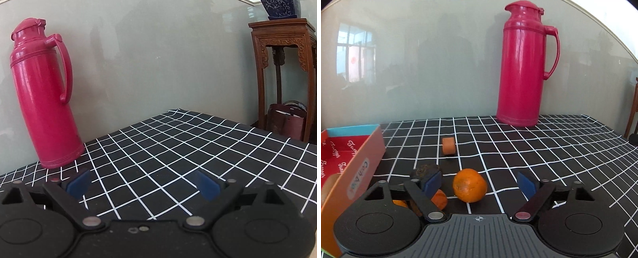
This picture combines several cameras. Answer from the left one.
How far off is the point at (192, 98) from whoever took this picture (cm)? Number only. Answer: 69.6
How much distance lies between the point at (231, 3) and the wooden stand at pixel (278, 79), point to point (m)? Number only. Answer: 0.529
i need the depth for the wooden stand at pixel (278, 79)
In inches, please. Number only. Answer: 34.0
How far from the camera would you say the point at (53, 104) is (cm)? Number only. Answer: 34.8
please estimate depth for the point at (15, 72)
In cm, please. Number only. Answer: 29.8
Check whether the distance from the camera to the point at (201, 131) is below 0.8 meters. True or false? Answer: true
